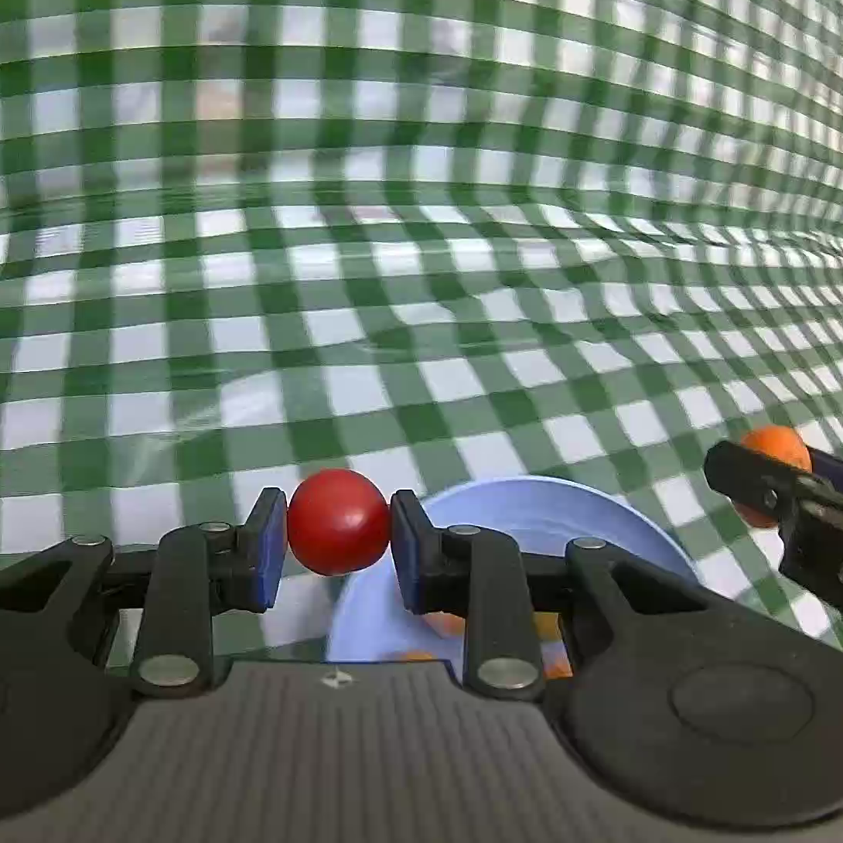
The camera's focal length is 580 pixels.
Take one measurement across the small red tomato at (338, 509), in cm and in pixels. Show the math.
Real span ≈ 2.9 cm
Endpoints: (338, 469), (338, 575)
Span in pixels = 575 - 469 = 106 px
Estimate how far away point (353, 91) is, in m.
0.421
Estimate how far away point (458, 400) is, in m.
0.340
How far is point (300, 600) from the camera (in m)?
0.249
